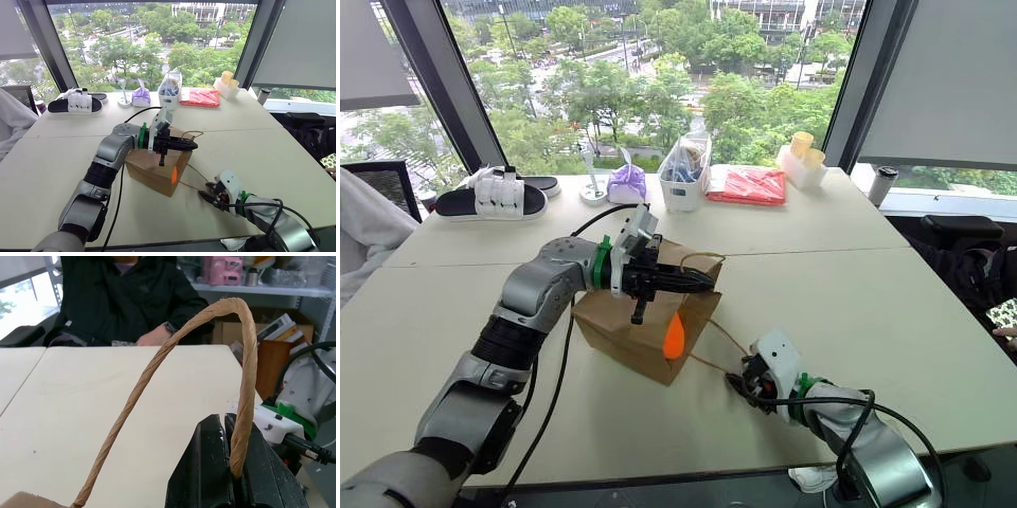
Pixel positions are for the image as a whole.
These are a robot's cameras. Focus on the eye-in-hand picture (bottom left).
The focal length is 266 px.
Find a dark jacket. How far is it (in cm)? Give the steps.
Position in the image: (124, 292)
Edge pixels: (63, 294), (197, 294)
Span in pixels = 197 - 63 = 134 px
Real span ≈ 47.1 cm
Depth = focal length * real span / span in pixels = 266 * 47.1 / 134 = 93.5 cm
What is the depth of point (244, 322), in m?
0.066
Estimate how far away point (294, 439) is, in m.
0.220
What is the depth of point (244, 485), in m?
0.062
